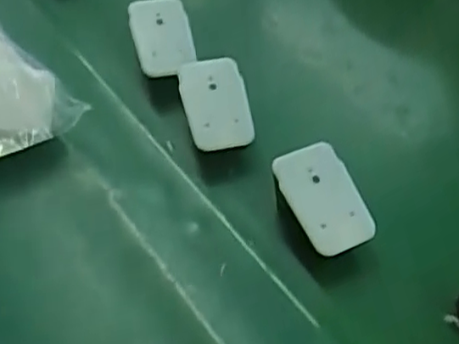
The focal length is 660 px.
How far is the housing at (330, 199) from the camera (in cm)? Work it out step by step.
Endpoints: (297, 149), (350, 249)
Real size ≈ 6.7 cm
Size in the image = √((350 - 297)² + (249 - 149)²) = 113 px
Depth = focal length × real size / size in the image = 660 × 6.7 / 113 = 39.1 cm
